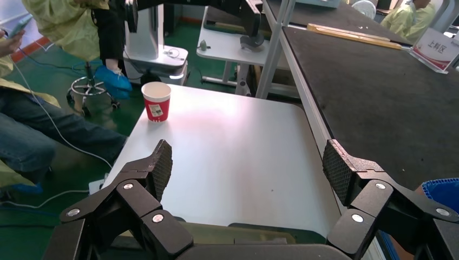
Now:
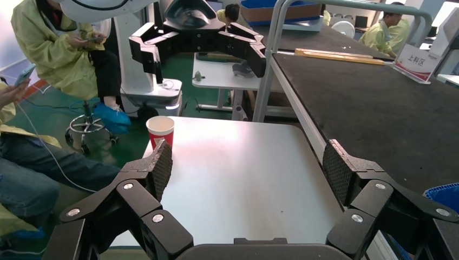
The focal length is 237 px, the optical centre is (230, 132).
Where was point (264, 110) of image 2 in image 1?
[268, 87]
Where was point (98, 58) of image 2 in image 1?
[101, 17]
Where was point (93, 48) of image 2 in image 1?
[97, 6]
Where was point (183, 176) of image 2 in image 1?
[175, 146]
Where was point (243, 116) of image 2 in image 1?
[247, 91]
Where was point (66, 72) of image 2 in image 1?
[68, 30]
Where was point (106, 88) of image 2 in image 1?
[109, 50]
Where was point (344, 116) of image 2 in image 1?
[349, 99]
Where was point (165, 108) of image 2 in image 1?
[169, 77]
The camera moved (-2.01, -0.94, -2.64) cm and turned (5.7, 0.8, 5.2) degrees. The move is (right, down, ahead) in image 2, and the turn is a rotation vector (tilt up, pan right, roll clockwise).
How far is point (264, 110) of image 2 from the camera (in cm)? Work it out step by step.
In image 1: (268, 87)
Lens distortion: small
Without the rotation = (268, 87) rotated by (-5.7, -0.8, -5.2) degrees = (261, 108)
Parallax in x = 261 - 264 = -3 px, too small to triangulate
Estimated depth: about 130.7 cm
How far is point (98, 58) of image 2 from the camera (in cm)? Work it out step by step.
In image 1: (101, 17)
Lens distortion: small
Without the rotation = (101, 17) rotated by (-5.7, -0.8, -5.2) degrees = (93, 56)
Parallax in x = 93 - 98 = -5 px, too small to triangulate
Estimated depth: about 174.9 cm
